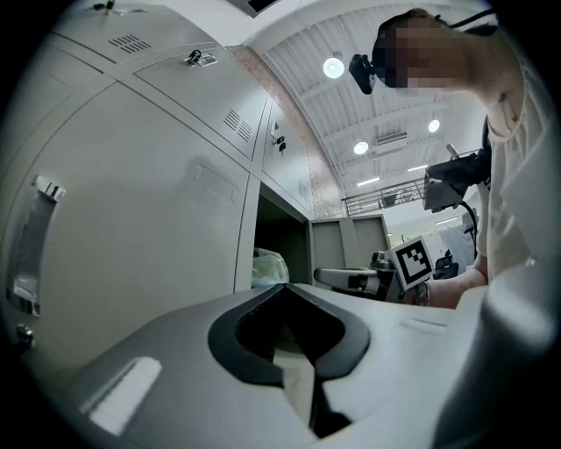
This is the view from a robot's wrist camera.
farther target (point (240,156), point (376,295)) - Point (240,156)
depth of point (298,281) - 16 inches
point (298,207) camera range - 15 inches
distance camera to point (307,258) - 16 inches
point (194,256) distance from viewpoint - 5 inches
depth of point (358,197) - 200 inches
